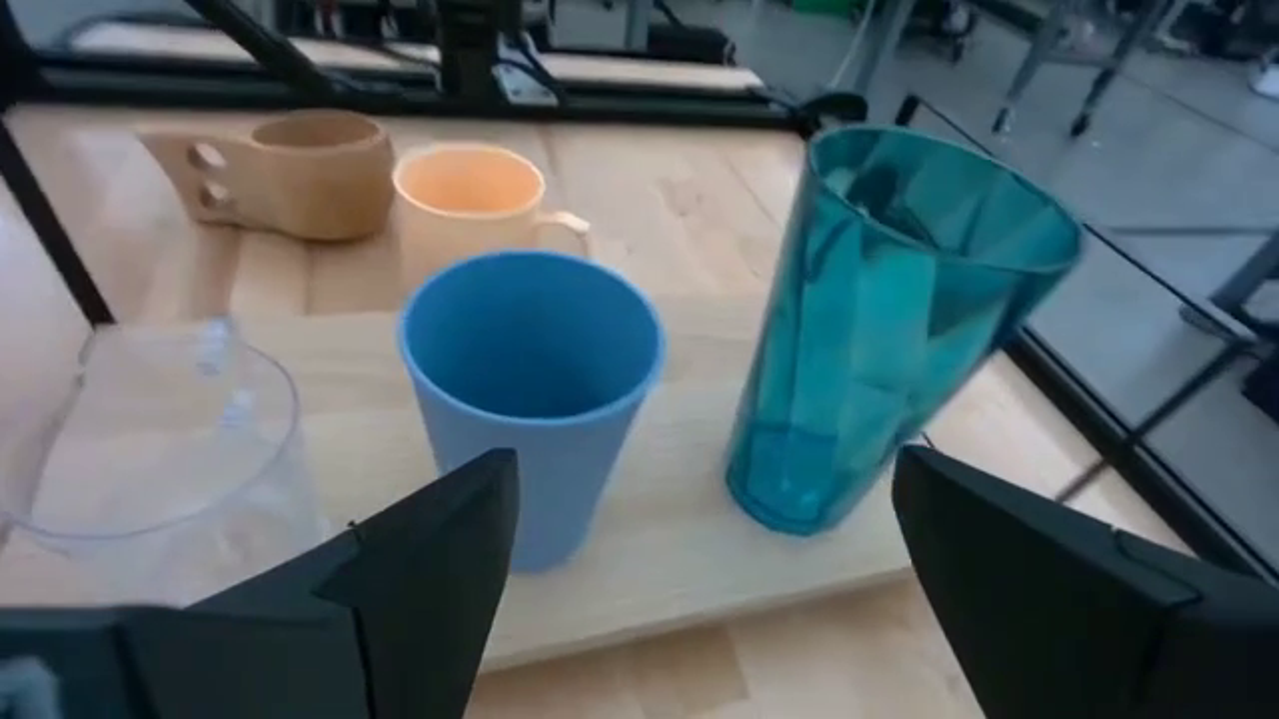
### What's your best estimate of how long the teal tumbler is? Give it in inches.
6.0 in

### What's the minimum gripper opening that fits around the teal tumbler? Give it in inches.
3.0 in

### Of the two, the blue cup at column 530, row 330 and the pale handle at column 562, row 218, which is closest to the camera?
the blue cup

